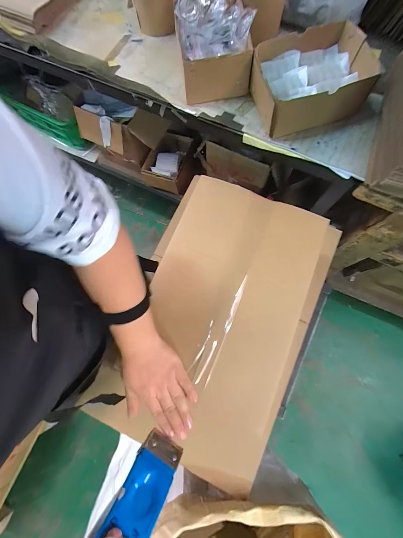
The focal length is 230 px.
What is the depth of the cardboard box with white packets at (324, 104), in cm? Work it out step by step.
Endpoints: (250, 94), (378, 58)
Real span ~ 28.6 cm
Apparent span = sqrt((378 - 250)**2 + (94 - 58)**2) = 133 px
Distance from the camera = focal length * real span / apparent span = 230 * 28.6 / 133 = 49.5 cm
